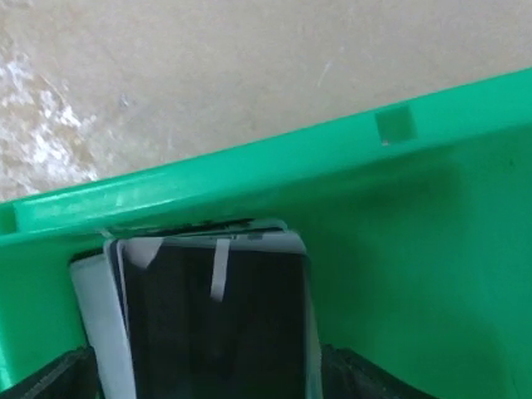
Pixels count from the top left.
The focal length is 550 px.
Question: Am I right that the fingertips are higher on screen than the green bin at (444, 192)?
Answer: No.

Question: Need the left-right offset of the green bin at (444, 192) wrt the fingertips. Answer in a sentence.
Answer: The lateral offset of the green bin at (444, 192) from the gripper fingertips is 7.6 cm right.

